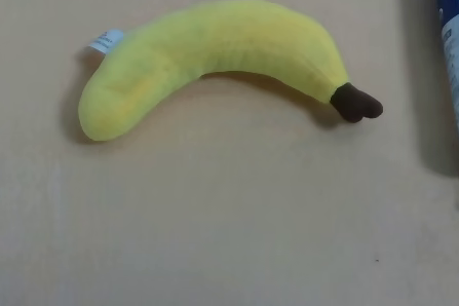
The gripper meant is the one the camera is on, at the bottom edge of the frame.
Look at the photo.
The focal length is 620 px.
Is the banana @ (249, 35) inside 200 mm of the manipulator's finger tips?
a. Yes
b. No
b
